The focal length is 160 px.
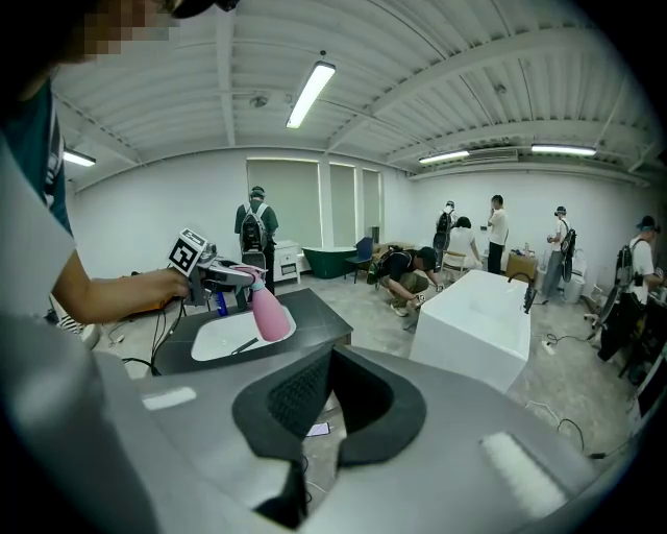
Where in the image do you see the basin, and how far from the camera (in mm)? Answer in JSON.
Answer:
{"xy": [225, 340], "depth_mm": 618}

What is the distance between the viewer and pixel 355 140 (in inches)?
121.64

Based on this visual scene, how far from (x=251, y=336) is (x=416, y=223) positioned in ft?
19.680

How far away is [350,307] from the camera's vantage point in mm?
2315

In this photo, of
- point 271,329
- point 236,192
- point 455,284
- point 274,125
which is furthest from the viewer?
point 236,192

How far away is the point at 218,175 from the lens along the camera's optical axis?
8.355 feet

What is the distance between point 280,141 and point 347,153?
1.624 meters

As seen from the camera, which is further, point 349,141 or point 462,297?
point 349,141

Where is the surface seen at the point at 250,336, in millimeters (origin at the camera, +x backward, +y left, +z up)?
(-685, 401, -347)

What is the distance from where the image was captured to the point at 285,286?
3.216 meters

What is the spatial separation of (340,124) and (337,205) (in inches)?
75.72

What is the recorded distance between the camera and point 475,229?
3464 millimetres

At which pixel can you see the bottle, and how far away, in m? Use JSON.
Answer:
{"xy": [271, 316], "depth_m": 0.363}

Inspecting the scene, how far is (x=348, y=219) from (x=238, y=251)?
2882mm

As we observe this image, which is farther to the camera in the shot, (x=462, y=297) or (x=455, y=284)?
(x=455, y=284)

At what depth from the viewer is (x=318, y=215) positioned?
3.867 m

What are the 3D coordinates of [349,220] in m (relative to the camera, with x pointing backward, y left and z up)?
(-4.256, -0.472, 1.242)

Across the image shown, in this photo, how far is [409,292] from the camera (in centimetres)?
162.3

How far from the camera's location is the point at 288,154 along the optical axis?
3091 mm
